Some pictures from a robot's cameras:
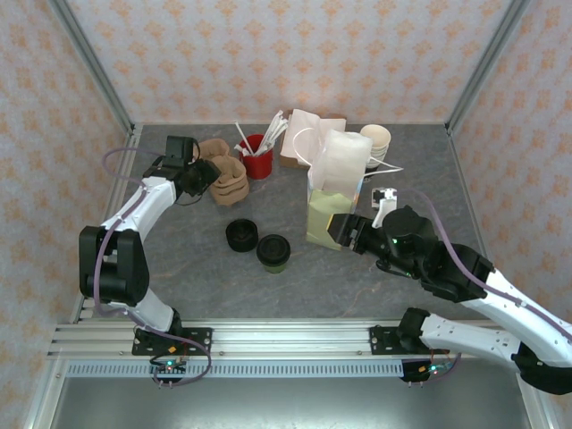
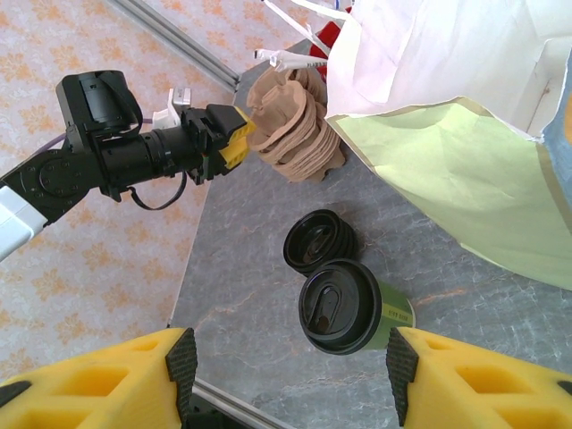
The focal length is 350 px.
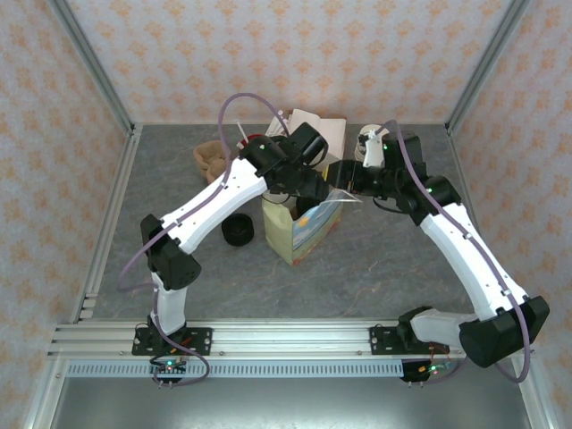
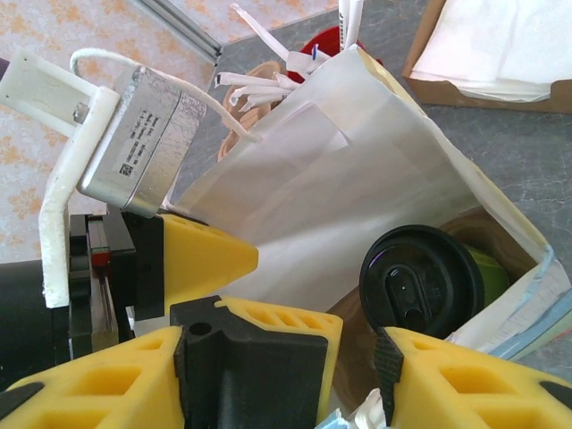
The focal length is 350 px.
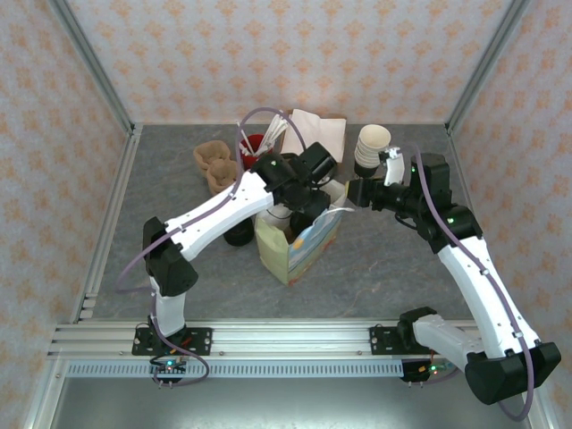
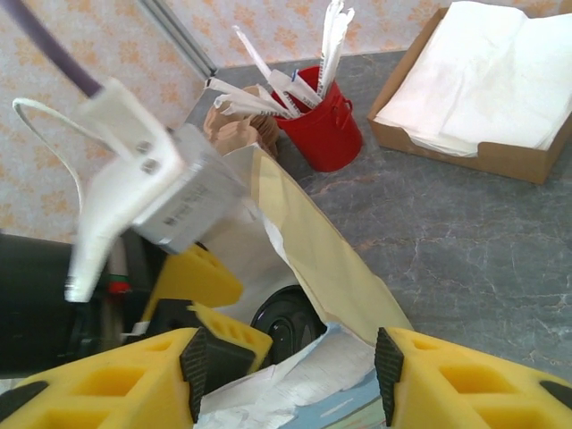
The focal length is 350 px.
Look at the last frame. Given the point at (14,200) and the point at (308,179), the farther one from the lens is the point at (14,200).
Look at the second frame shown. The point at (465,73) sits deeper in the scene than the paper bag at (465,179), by 4.2 inches.
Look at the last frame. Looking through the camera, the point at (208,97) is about 32.3 inches away.
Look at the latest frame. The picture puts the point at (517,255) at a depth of 13.5 inches.
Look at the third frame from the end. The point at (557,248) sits 11.9 inches from the camera.
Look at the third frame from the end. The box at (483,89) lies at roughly 13.5 inches from the camera.
